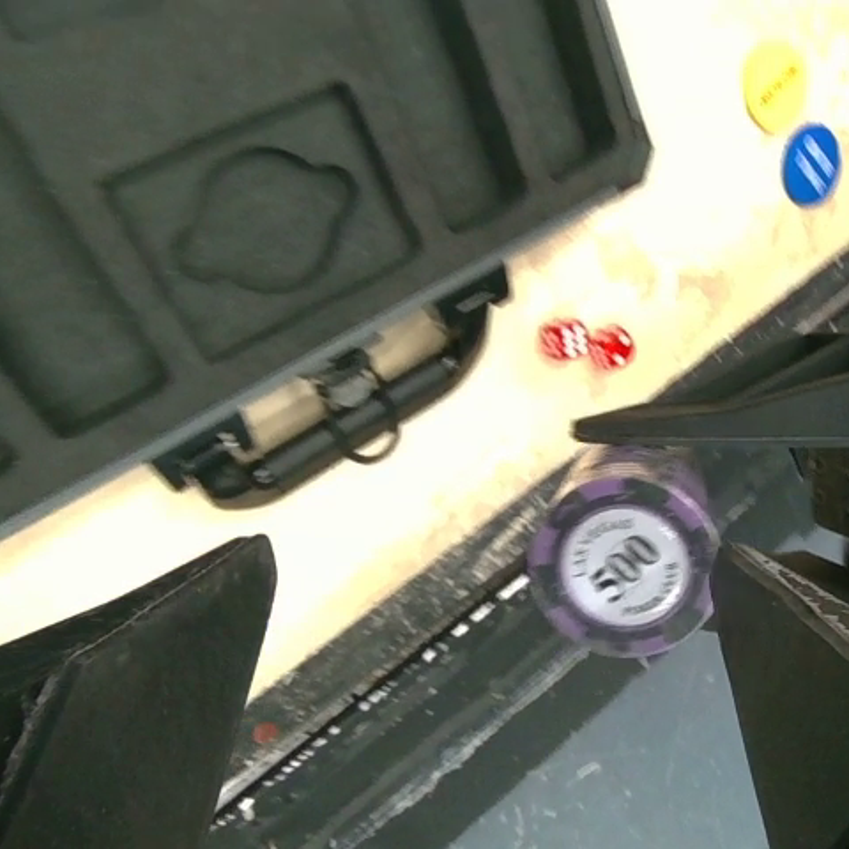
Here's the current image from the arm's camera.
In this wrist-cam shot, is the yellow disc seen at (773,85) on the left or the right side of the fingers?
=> right
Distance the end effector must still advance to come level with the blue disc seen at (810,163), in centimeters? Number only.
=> 35
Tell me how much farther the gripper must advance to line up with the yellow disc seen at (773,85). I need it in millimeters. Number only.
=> 357
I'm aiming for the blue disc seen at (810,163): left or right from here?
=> right
